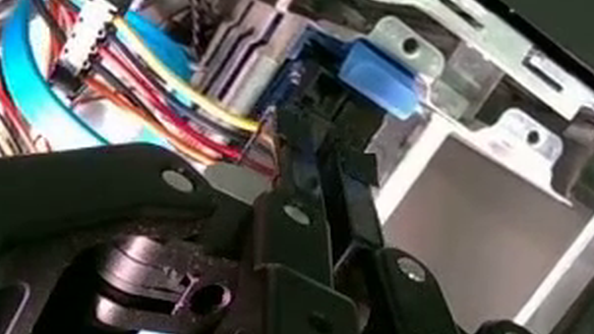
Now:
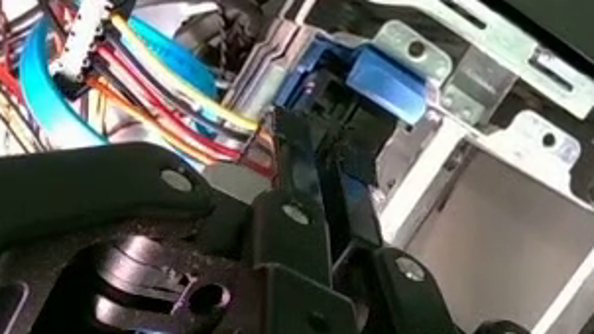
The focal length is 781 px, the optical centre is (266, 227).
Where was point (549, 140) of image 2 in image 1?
[533, 137]
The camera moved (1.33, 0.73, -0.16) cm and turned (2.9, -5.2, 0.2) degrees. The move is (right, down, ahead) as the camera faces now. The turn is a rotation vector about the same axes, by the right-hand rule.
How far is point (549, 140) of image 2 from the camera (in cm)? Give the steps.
Match in image 1: (533, 137)
Lens distortion: small
Corrected for the turn = (533, 137) rotated by (-2.9, 5.2, -0.2) degrees = (613, 173)
Disparity in x = 613 - 549 = 64 px
Pixels from centre = 613 - 266 = 347 px
Depth = (focal length * move right - pixels from centre * move ahead) / disparity = (781 * 1.33 - 347 * (-0.16)) / 64 = (1038.73 - (-55.52)) / 64 = 1094.25 / 64 = 17.1 cm
